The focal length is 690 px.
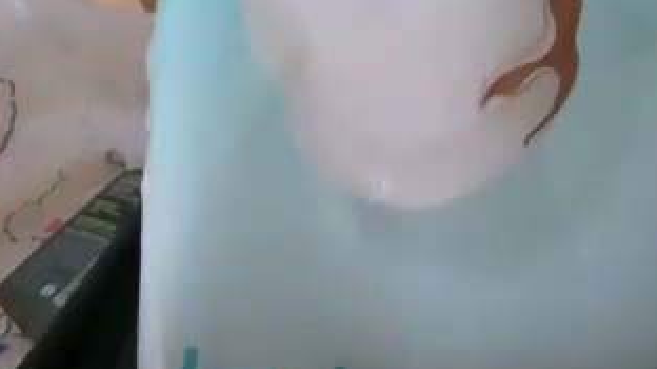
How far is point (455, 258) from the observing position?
8.2cm

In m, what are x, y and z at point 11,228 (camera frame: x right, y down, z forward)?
(-0.194, 0.027, 0.425)

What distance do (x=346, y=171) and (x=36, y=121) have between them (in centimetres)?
37.2

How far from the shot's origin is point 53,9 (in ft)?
1.195

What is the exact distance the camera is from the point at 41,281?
1.041 feet

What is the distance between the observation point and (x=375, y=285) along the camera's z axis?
0.083 metres

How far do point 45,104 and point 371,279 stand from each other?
0.369m

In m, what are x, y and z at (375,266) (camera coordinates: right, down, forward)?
(0.006, 0.010, 0.084)

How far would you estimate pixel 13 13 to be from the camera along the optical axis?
363 mm

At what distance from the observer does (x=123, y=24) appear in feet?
1.232

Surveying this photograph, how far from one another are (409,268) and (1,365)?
0.315m

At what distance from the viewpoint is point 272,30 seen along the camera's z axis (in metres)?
0.088

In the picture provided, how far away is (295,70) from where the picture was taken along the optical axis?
0.285 ft

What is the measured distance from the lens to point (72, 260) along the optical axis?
0.322 m

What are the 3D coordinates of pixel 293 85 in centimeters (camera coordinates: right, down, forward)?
(-0.4, -1.2, 8.7)
